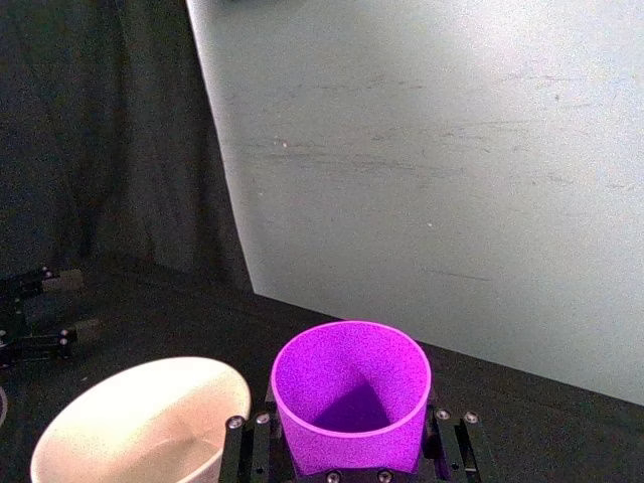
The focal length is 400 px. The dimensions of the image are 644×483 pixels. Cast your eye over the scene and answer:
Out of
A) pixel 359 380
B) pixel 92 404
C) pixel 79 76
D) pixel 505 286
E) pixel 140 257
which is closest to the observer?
pixel 359 380

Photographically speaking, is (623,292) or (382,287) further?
(382,287)

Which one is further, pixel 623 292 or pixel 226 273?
pixel 226 273

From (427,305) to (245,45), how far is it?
65.9cm

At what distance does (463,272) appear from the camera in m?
0.72

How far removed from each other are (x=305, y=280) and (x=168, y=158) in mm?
421

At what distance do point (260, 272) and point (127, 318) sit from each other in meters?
0.49

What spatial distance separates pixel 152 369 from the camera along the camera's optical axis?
0.32 metres

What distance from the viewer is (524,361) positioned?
2.336 ft

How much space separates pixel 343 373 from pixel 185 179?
835 mm

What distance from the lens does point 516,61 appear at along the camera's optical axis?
569 millimetres

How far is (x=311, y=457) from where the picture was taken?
0.405 ft

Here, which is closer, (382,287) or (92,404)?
(92,404)

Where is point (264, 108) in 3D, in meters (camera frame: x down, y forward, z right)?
(-0.291, 0.858, -0.124)

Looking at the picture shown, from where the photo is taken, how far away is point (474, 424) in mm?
134

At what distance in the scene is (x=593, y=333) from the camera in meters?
0.63

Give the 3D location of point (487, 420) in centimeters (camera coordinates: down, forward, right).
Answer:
(15.6, 34.5, 14.6)

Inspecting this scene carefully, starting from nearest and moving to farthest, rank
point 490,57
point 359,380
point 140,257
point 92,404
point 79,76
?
point 359,380 → point 92,404 → point 490,57 → point 79,76 → point 140,257

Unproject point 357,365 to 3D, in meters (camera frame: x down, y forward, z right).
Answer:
(0.050, 0.161, 0.015)

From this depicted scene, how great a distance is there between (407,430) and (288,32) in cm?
80.3

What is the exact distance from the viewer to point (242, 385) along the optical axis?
294mm

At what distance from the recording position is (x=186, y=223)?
3.060 ft

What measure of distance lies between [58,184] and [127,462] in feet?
2.24
